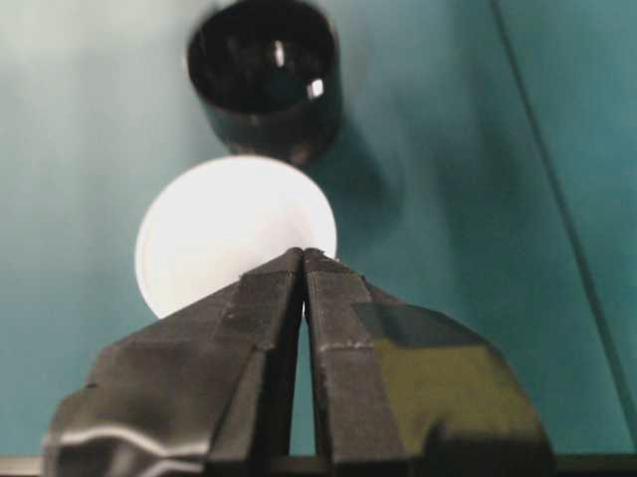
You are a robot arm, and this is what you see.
Give a pixel on the cup, and its distance along the optical axis in centimeters. Answer "not visible" if you can't see it.
column 230, row 244, 29 centimetres
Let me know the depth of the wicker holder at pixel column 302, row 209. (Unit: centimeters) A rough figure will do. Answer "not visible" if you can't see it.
not visible
How far off is the spot at column 604, row 224 from the spot at column 17, row 180 in centimeters? A rough figure will do.
32 centimetres
Do you think the spot at column 47, row 404 or the spot at column 13, row 133 is closer to the camera?
the spot at column 47, row 404
